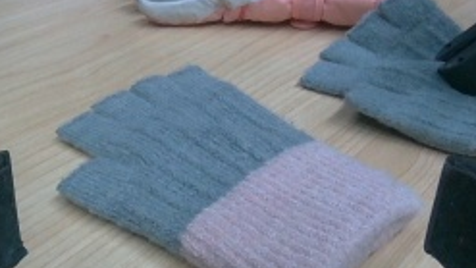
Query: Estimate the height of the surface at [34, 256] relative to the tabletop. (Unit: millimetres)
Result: 0
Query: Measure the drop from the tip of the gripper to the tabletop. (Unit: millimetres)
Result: 51
